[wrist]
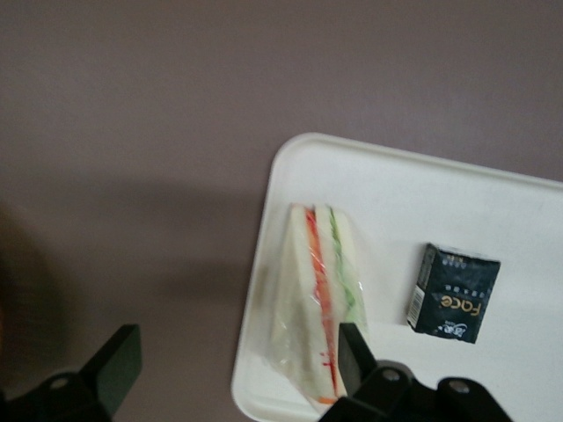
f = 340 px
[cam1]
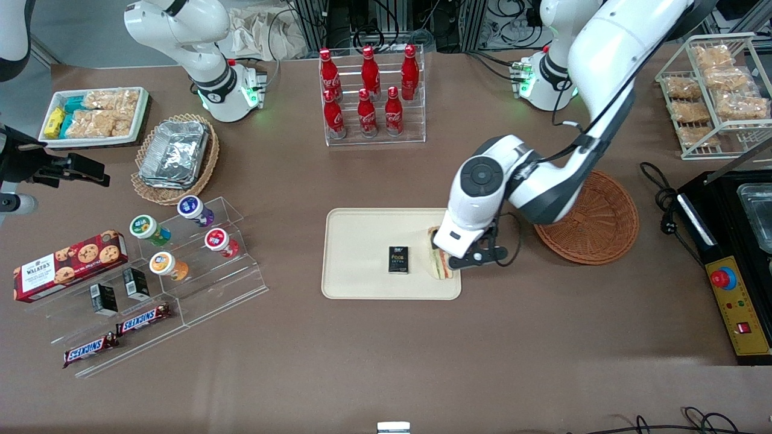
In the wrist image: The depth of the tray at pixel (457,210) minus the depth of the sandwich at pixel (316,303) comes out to six centimetres.
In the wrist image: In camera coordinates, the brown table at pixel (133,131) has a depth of twenty-nine centimetres.
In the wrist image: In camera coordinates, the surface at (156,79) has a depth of twenty-nine centimetres.
